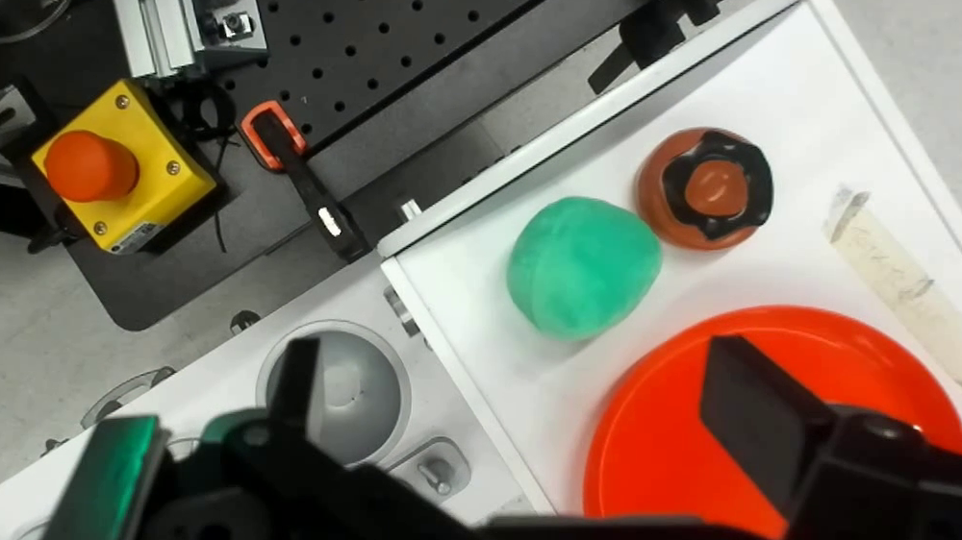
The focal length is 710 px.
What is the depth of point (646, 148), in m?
0.354
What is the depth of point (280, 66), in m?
0.451
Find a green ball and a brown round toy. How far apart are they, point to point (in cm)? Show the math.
Green ball: at (584, 269), depth: about 29.8 cm
Brown round toy: at (705, 189), depth: about 32.9 cm
Difference across the image: about 7.5 cm
Depth difference = 32.9 - 29.8 = 3.1 cm
Total distance = sqrt(difference across the image^2 + depth difference^2) = sqrt(7.5^2 + 3.1^2) = 8.1 cm
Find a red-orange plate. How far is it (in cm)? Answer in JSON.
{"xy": [659, 440], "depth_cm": 35.4}
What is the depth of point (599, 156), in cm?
35.5
